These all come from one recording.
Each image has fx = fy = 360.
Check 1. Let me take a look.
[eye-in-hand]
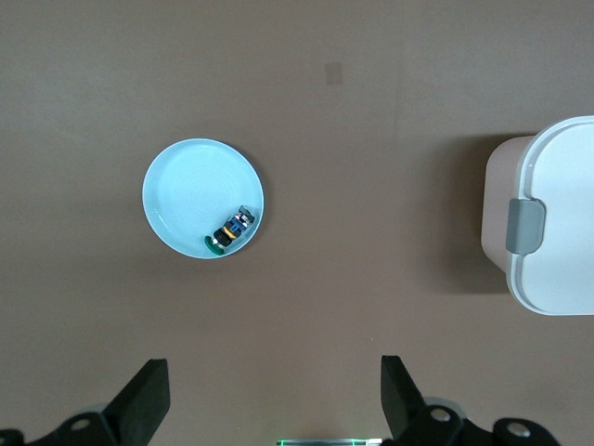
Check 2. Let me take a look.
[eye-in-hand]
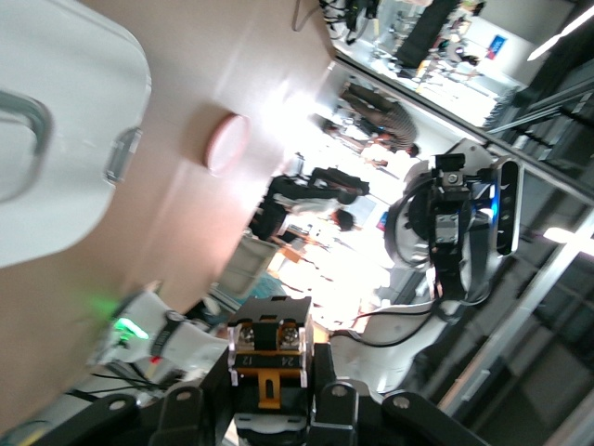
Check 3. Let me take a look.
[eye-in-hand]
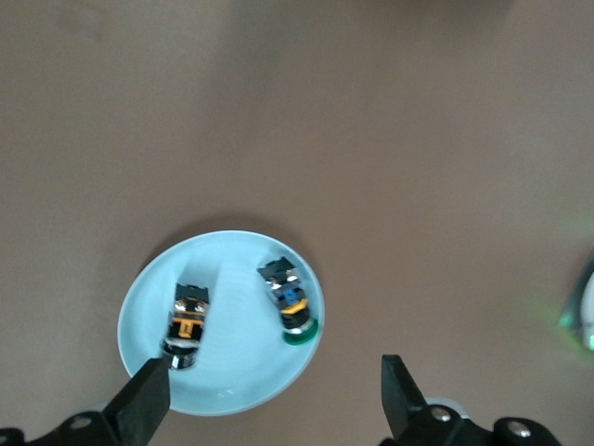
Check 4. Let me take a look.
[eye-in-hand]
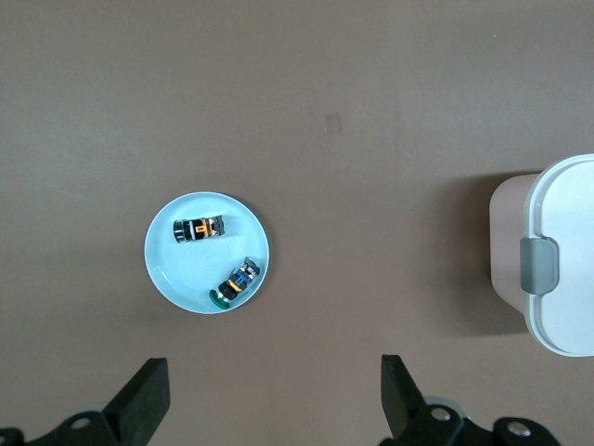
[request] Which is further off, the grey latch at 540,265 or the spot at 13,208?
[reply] the spot at 13,208
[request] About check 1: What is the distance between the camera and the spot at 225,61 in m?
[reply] 0.517 m
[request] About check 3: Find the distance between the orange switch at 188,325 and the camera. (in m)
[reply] 0.303 m
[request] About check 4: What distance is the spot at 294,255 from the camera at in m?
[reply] 0.556 m
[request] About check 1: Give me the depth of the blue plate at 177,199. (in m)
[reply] 0.565 m
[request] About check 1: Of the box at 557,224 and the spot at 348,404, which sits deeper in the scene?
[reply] the spot at 348,404
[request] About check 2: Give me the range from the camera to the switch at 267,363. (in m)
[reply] 0.126 m
